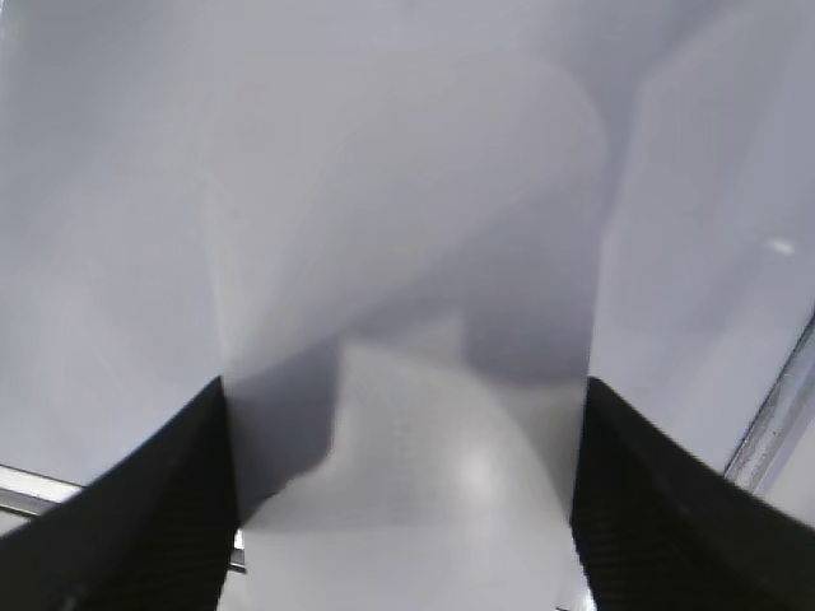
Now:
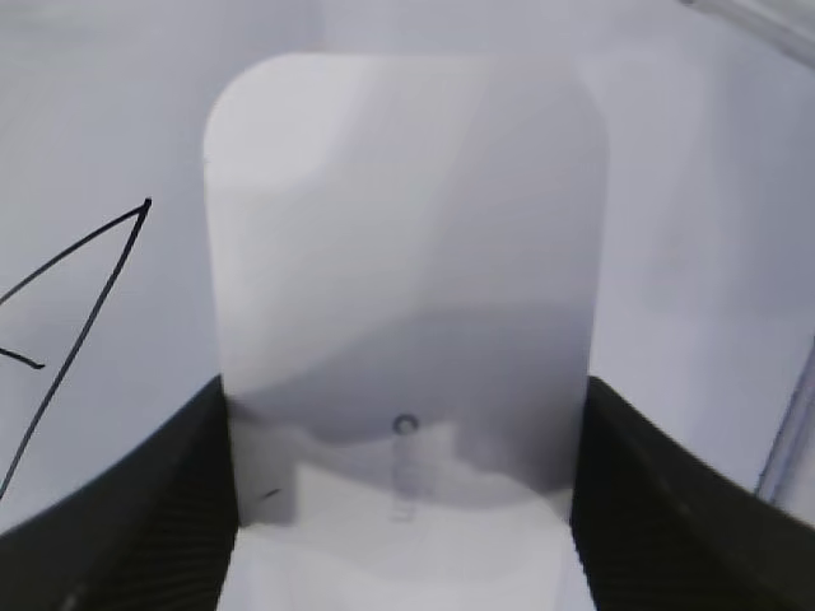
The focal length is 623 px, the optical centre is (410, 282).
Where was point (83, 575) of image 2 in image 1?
on the gripper
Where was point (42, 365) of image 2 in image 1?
out of view
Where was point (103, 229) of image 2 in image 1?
out of view
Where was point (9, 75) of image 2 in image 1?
out of view
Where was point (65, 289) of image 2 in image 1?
out of view
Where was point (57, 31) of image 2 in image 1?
out of view
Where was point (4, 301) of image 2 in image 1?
out of view
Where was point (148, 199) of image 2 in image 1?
out of view
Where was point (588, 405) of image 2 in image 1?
on the gripper
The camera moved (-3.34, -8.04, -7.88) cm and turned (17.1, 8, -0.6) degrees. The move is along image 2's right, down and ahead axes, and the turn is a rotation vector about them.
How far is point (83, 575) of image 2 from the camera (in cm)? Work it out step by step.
Same point in image 1: it moves with the camera, so can't triangulate
Estimated depth ~ 6.2 cm
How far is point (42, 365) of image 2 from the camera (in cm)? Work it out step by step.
Same point in image 1: out of view, so can't triangulate
Estimated depth ~ 26.9 cm
